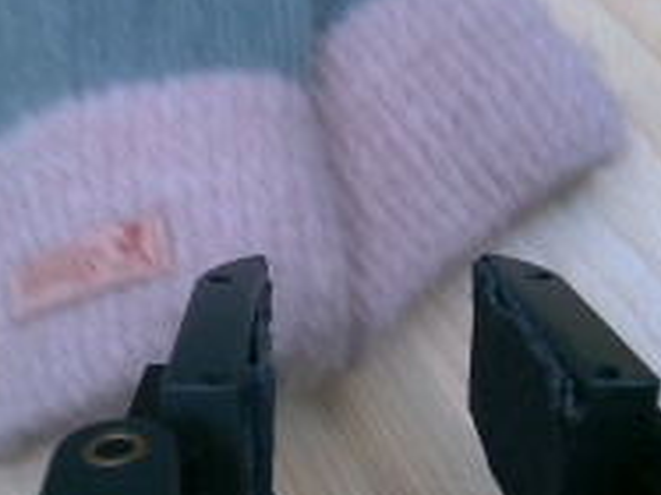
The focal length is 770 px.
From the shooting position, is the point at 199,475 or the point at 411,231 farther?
the point at 411,231

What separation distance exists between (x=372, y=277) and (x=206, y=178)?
35 mm

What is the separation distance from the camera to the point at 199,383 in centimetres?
7.0

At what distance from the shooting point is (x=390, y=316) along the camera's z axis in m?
0.138

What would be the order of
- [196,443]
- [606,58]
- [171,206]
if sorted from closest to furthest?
1. [196,443]
2. [171,206]
3. [606,58]

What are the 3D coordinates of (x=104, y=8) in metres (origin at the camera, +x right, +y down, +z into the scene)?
(-0.045, -0.048, 0.153)

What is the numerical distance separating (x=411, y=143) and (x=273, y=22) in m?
0.036

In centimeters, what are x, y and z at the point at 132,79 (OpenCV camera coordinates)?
(-3.8, -3.2, 14.8)

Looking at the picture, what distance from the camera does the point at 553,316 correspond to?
0.082 metres

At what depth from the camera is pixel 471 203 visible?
146 mm

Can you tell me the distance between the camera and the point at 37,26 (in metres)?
0.153

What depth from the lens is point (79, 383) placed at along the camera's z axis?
5.45 inches

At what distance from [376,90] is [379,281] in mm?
39

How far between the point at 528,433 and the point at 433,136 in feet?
0.264

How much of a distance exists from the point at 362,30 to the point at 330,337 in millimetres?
62

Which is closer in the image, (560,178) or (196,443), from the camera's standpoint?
(196,443)

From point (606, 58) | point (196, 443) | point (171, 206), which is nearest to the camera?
point (196, 443)

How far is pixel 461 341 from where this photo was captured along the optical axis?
0.496 ft

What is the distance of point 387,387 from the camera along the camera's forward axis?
0.149 metres

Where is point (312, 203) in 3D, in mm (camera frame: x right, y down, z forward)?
(-3, -8, 140)

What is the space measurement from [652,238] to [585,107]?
3.0cm

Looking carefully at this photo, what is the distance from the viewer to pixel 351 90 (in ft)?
0.496

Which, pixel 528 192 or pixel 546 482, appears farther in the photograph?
pixel 528 192
